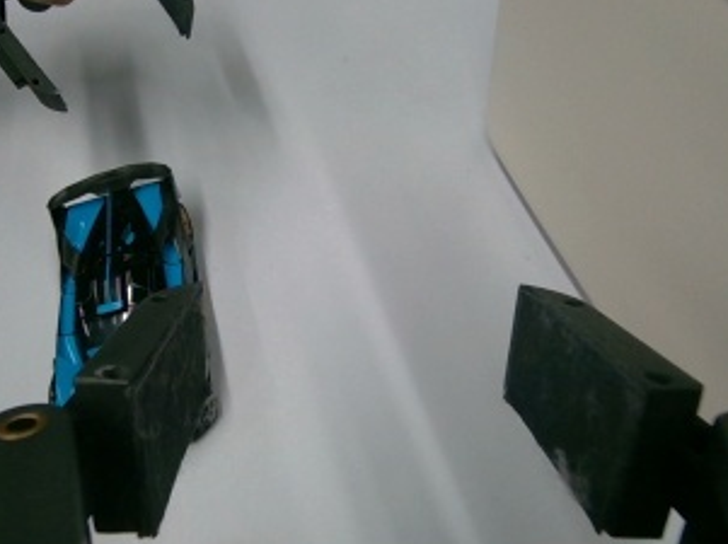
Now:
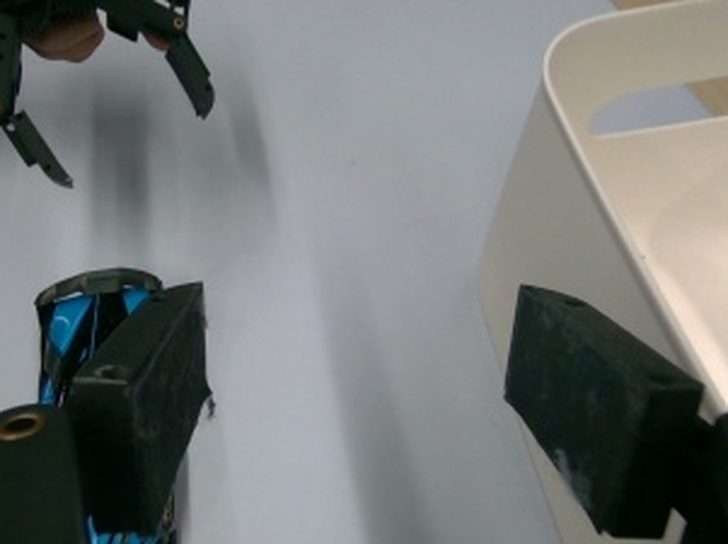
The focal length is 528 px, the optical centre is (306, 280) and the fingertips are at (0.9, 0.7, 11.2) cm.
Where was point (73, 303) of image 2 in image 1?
[86, 206]
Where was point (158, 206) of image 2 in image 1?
[156, 145]
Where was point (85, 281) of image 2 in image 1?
[95, 182]
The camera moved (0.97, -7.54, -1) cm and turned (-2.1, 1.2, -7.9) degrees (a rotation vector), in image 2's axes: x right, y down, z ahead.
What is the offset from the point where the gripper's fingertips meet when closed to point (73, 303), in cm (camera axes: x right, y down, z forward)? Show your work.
Same point in image 1: (86, 206)
Lens distortion: small
Without the rotation = (86, 206) rotated by (2.1, -1.2, 7.9) degrees = (85, 155)
Disparity in y = 155 - 303 = -148 px
Pixels from centre = 155 - 280 = -125 px
Depth = (focal length · move down - pixels from centre · move ahead) / disparity = (528 · (-7.54) - (-125) · (-1)) / (-148) = (-3981.12 - 125) / (-148) = -4106.12 / (-148) = 27.7 cm
Right of the camera = (x - centre x) · depth / focal length = (73 - 306) · 27.7 / 528 = -12.2 cm
Down from the camera = (y - centre y) · depth / focal length = (303 - 280) · 27.7 / 528 = 1.2 cm
Offset = (right, down, depth) - fingertips = (-12.2, 1.2, 27.7) - (0.9, 0.7, 11.2) = (-13.1, 0.5, 16.5) cm
If I closed now, would that point be between the fingertips? no
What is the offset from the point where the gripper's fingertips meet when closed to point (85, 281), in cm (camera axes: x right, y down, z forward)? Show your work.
Same point in image 1: (95, 182)
Lens distortion: small
Without the rotation = (95, 182) rotated by (2.1, -1.2, 7.9) degrees = (97, 132)
Disparity in y = 132 - 281 = -149 px
Pixels from centre = 132 - 280 = -148 px
Depth = (focal length · move down - pixels from centre · move ahead) / disparity = (528 · (-7.54) - (-148) · (-1)) / (-149) = (-3981.12 - 148) / (-149) = -4129.12 / (-149) = 27.7 cm
Right of the camera = (x - centre x) · depth / focal length = (85 - 306) · 27.7 / 528 = -11.6 cm
Down from the camera = (y - centre y) · depth / focal length = (281 - 280) · 27.7 / 528 = 0.1 cm
Offset = (right, down, depth) - fingertips = (-11.6, 0.1, 27.7) - (0.9, 0.7, 11.2) = (-12.5, -0.6, 16.5) cm
If I closed now, would that point be between the fingertips? no
